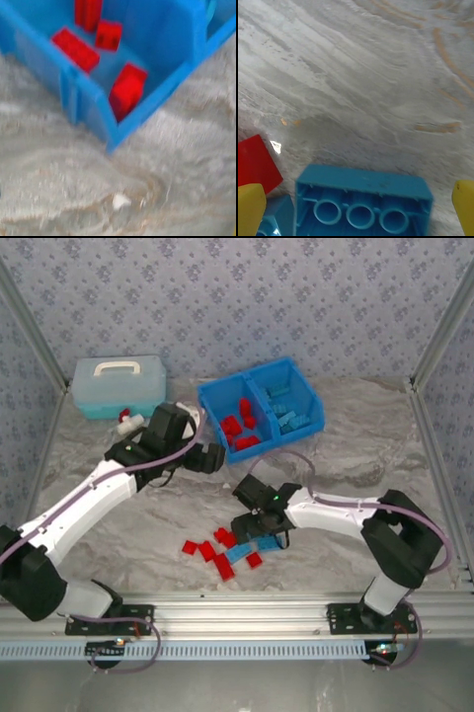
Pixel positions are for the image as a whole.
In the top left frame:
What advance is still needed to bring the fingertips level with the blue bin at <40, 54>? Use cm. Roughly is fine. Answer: 18
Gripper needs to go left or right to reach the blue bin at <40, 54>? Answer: left
